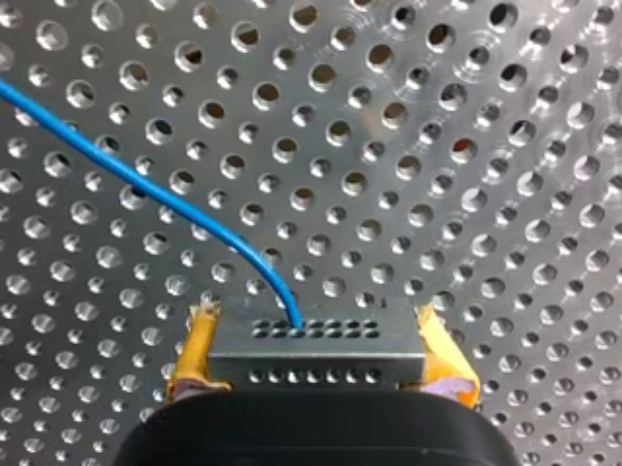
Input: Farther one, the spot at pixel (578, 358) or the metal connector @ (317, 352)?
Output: the spot at pixel (578, 358)
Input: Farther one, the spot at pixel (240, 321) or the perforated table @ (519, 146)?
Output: the perforated table @ (519, 146)
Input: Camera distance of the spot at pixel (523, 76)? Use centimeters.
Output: 20.0 cm
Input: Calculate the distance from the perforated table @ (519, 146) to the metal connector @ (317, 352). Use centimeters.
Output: 13.8 cm
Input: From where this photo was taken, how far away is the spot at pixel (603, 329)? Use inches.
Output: 9.6 in
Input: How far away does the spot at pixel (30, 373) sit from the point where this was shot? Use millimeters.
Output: 256 mm
